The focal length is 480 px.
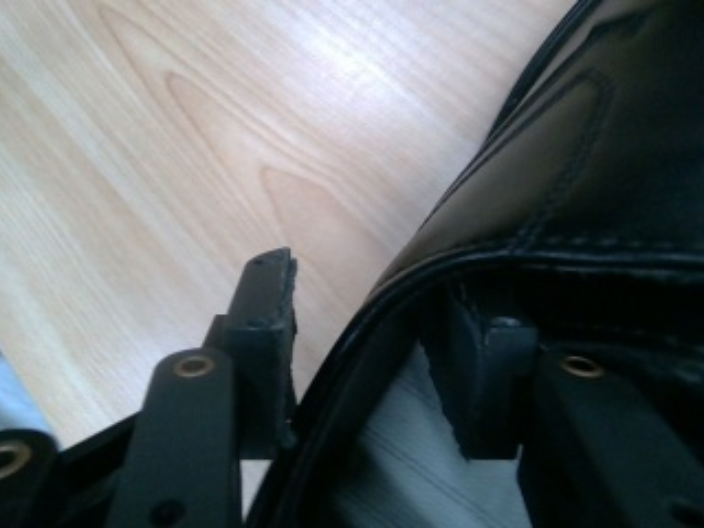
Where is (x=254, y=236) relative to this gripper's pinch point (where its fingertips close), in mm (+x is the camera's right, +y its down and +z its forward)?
(-36, -16, 57)

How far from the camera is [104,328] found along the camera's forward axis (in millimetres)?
176

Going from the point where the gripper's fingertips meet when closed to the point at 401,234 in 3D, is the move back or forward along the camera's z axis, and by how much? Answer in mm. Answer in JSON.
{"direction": "forward", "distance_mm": 48}

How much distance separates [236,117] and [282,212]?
0.04 m

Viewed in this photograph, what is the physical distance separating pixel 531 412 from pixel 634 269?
0.03 m

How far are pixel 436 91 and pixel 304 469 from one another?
131 millimetres

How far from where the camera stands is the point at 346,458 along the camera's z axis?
0.15m

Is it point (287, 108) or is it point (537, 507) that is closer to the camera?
point (537, 507)

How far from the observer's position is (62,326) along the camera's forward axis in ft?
0.59

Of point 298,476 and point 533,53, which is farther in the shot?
point 533,53

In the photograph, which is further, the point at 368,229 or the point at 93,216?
the point at 93,216

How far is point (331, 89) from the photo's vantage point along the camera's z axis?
6.77 inches

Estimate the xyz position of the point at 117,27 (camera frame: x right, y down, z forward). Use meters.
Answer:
(-0.098, -0.099, 0.193)

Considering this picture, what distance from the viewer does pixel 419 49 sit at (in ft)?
0.55

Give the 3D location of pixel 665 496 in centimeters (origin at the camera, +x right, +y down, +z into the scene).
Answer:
(3.2, 2.4, 5.1)

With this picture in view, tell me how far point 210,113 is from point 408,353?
0.377 ft

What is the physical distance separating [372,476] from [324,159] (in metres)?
0.11

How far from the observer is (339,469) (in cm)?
15.4

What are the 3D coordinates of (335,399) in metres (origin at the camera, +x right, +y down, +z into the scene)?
(-0.003, 0.023, 0.083)

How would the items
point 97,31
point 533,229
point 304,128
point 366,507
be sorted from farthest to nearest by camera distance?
point 97,31
point 304,128
point 366,507
point 533,229

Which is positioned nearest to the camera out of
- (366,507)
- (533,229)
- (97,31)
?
(533,229)

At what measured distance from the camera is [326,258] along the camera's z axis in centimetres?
16.4

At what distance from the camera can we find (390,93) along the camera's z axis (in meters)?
0.17

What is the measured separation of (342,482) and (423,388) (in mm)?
40

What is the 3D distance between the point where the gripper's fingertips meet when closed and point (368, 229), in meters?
0.05

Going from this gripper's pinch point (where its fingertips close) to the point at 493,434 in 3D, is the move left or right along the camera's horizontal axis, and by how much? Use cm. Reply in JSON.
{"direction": "right", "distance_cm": 2.2}

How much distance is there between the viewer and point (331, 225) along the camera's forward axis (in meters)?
0.17
